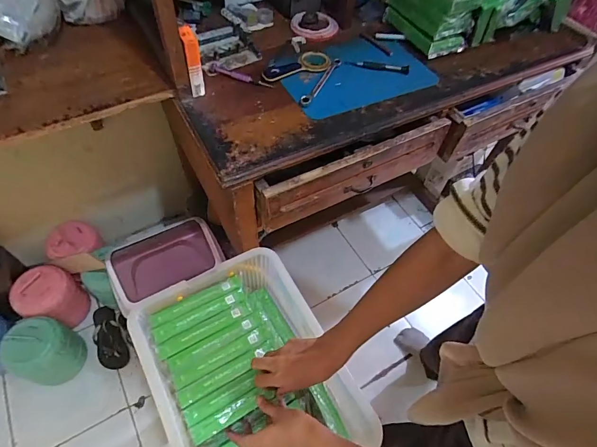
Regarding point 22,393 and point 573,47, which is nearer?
point 573,47

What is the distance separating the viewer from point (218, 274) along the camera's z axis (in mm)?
614

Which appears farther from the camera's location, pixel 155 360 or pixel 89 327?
pixel 89 327

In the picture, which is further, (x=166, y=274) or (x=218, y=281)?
(x=166, y=274)

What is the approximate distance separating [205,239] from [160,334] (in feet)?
1.30

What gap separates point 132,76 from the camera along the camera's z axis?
2.134 ft

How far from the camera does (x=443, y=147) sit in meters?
0.76

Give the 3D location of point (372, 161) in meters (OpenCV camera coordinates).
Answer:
(0.132, -0.111, 0.651)

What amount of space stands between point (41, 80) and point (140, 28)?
227 millimetres

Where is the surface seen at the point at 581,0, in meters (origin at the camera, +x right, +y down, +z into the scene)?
(0.625, -0.494, 0.808)

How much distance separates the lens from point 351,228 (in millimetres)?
1425

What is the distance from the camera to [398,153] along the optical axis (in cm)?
68.0

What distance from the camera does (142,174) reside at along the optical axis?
124.7 cm

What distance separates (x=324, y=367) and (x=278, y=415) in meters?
0.09

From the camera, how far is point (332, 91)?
0.69 m

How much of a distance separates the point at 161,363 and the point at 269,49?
24.49 inches

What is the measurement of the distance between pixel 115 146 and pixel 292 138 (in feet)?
2.55

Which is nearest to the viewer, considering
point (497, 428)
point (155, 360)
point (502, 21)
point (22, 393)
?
point (497, 428)

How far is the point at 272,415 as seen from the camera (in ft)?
1.64

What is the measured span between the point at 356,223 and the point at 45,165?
1050 mm

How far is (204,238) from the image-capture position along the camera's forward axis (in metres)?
0.94

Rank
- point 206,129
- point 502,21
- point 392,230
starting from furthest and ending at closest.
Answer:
point 392,230
point 502,21
point 206,129

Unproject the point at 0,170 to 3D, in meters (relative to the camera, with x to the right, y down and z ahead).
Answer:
(-0.831, -0.149, 1.020)
